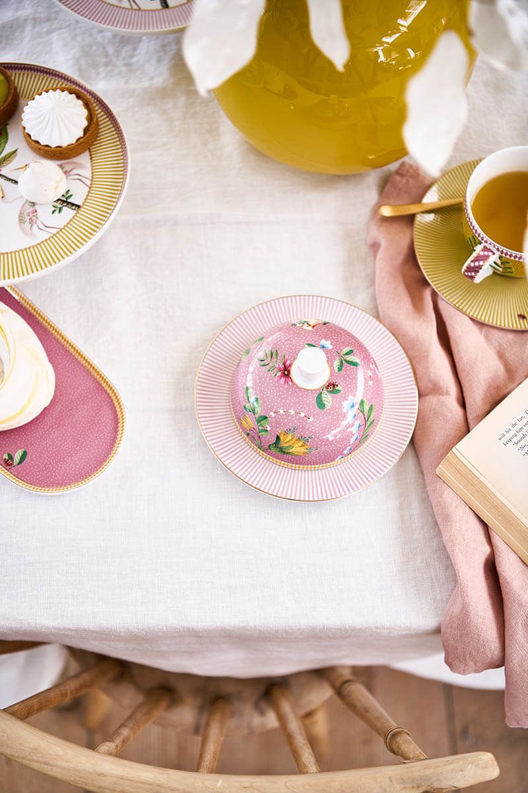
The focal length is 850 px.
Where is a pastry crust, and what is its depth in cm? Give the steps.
Pixel: (78, 143)
Edge pixels: (47, 158), (94, 104)
Span in pixels = √((94 - 47)² + (158 - 104)²) = 72 px
Real span ≈ 5.6 cm
Depth = focal length · real span / span in pixels = 850 · 5.6 / 72 = 66.1 cm
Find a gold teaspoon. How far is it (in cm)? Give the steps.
Pixel: (416, 207)
Edge pixels: (379, 211), (463, 201)
Span in pixels = √((463 - 379)² + (211 - 201)²) = 85 px
Real span ≈ 7.0 cm
Depth = focal length · real span / span in pixels = 850 · 7.0 / 85 = 70.0 cm
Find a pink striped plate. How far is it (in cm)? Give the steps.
Pixel: (282, 474)
Edge pixels: (197, 384), (415, 421)
Span in pixels = √((415 - 197)² + (421 - 384)²) = 221 px
Real span ≈ 17.0 cm
Depth = focal length · real span / span in pixels = 850 · 17.0 / 221 = 65.4 cm
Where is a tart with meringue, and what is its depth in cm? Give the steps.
Pixel: (60, 123)
Edge pixels: (23, 131), (96, 114)
Span in pixels = √((96 - 23)² + (131 - 114)²) = 75 px
Real span ≈ 5.8 cm
Depth = focal length · real span / span in pixels = 850 · 5.8 / 75 = 65.7 cm
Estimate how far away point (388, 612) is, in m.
0.624
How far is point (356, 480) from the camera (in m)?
0.631
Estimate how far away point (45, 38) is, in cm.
77.7
